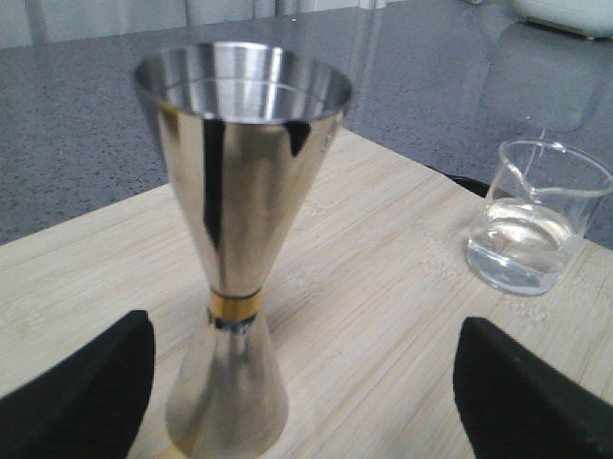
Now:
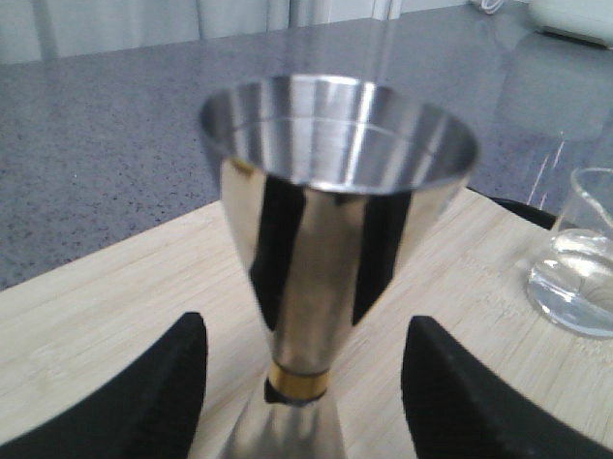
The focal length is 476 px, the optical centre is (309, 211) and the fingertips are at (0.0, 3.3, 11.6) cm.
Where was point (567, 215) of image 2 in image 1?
[500, 185]
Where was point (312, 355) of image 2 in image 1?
[241, 278]
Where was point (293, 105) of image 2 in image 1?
[217, 68]
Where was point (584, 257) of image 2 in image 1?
[518, 224]
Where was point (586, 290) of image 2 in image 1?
[518, 253]
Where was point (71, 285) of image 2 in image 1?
[51, 245]
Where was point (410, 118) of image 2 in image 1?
[304, 74]
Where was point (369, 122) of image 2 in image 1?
[279, 82]
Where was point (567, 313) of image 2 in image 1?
[499, 274]
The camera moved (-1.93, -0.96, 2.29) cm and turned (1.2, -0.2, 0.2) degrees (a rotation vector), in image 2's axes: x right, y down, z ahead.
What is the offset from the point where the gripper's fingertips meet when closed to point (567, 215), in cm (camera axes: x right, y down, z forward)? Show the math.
Same point in image 1: (500, 185)
Lens distortion: small
Corrected for the turn = (500, 185) rotated by (-1.2, 0.2, -0.2) degrees = (502, 194)
Disparity in x = 502 - 567 = -65 px
Pixels from centre = 502 - 309 = 193 px
Depth = (focal length * move right - pixels from centre * move ahead) / disparity = (476 * (-1.93) - 193 * 2.29) / (-65) = (-918.68 - 441.97) / (-65) = -1360.65 / (-65) = 20.9 cm
Right of the camera = (x - centre x) * depth / focal length = (567 - 309) * 20.9 / 476 = 11.3 cm
Down from the camera = (y - centre y) * depth / focal length = (215 - 211) * 20.9 / 476 = 0.2 cm
Offset = (right, down, depth) - fingertips = (11.3, 0.2, 20.9) - (0.0, 3.3, 11.6) = (11.3, -3.1, 9.3) cm
Would the fingertips close on that exact spot? no
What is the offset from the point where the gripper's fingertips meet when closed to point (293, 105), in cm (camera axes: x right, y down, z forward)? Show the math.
Same point in image 1: (217, 68)
Lens distortion: small
Corrected for the turn = (217, 68) rotated by (-1.2, 0.2, -0.2) degrees = (219, 79)
Disparity in x = 219 - 293 = -74 px
Pixels from centre = 219 - 309 = -90 px
Depth = (focal length * move right - pixels from centre * move ahead) / disparity = (476 * (-1.93) - (-90) * 2.29) / (-74) = (-918.68 - (-206.1)) / (-74) = -712.58 / (-74) = 9.6 cm
Right of the camera = (x - centre x) * depth / focal length = (293 - 309) * 9.6 / 476 = -0.3 cm
Down from the camera = (y - centre y) * depth / focal length = (105 - 211) * 9.6 / 476 = -2.1 cm
Offset = (right, down, depth) - fingertips = (-0.3, -2.1, 9.6) - (0.0, 3.3, 11.6) = (-0.3, -5.4, -2.0) cm
Would the fingertips close on that exact spot? no
